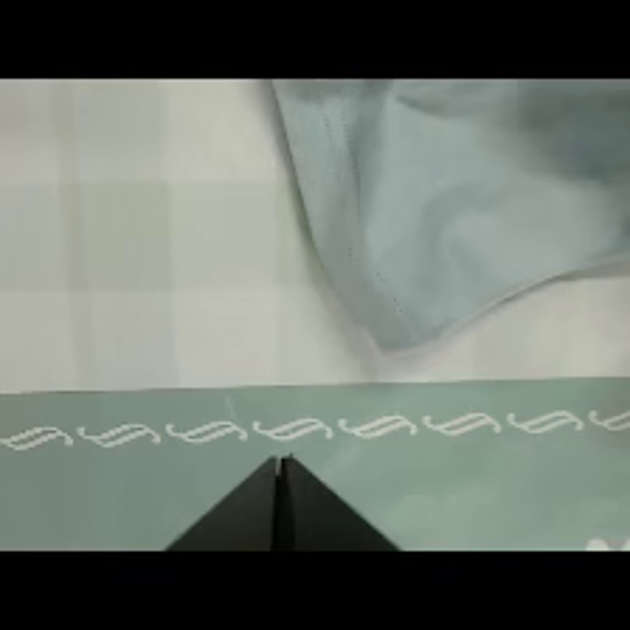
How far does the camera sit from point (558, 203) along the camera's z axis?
26.9cm

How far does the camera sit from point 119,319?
265mm

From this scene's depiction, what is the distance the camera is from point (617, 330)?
0.284 m

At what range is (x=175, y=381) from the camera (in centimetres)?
27.4

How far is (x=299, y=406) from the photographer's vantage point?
281 millimetres

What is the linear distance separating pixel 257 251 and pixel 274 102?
0.058 metres

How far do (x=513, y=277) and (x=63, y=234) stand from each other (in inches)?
7.30

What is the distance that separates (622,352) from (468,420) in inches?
2.91

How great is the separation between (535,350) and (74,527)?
0.219m

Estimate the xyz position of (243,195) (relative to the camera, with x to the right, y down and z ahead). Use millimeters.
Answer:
(-12, -62, 257)

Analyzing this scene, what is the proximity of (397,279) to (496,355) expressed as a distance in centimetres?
5.8

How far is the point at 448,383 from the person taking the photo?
0.283 metres

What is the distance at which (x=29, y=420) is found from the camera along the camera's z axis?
0.900 feet

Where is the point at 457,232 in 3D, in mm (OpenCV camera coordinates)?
(76, -49, 267)

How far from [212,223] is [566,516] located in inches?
8.35

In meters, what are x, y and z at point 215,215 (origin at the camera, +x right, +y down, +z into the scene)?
(-0.023, -0.054, 0.258)

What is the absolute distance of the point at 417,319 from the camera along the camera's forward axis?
27.3 cm

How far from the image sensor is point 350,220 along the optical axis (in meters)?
0.261
